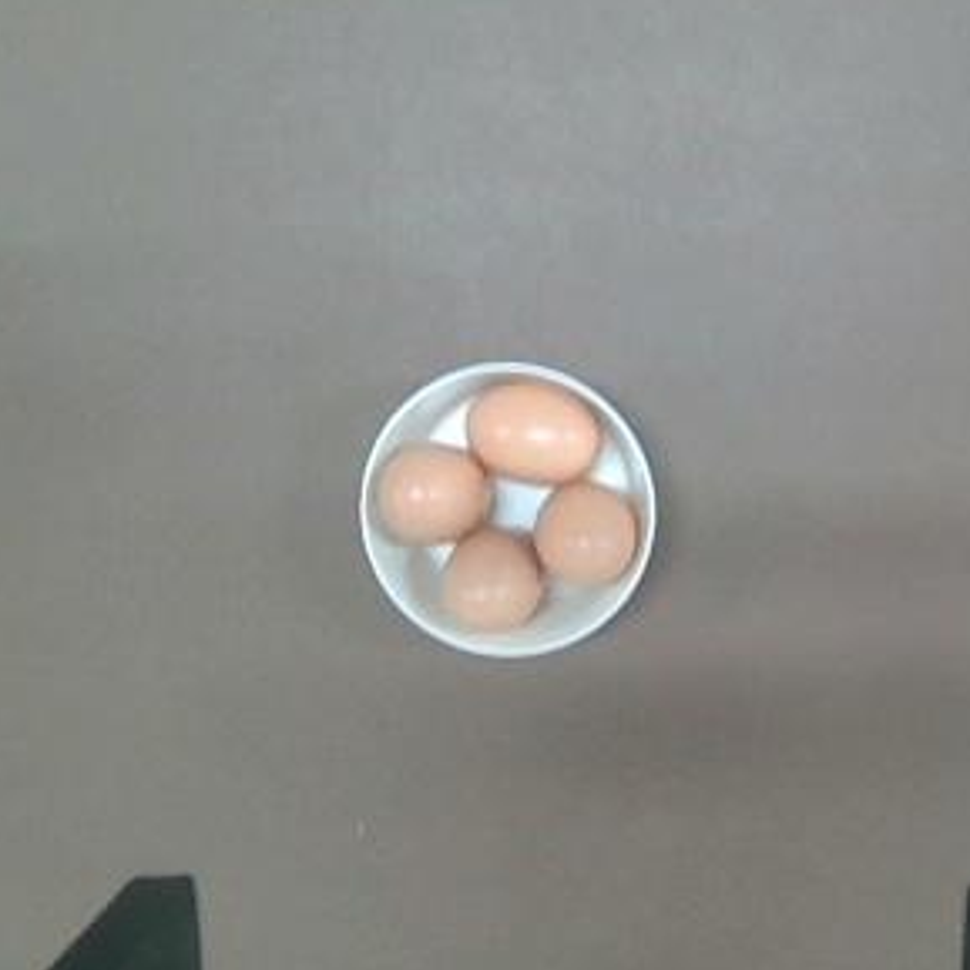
How far should the jaws open to grab the bowl? Roughly is fine. Say it as you would aloud.
twelve centimetres

What's the distance to the bowl from the camera position? Roughly is fine. Say it as you would aloud.
fifty-four centimetres

Width of the smooth tan-brown egg @ [585, 521] please. Roughly is fine. Say it as you would aloud.
four centimetres

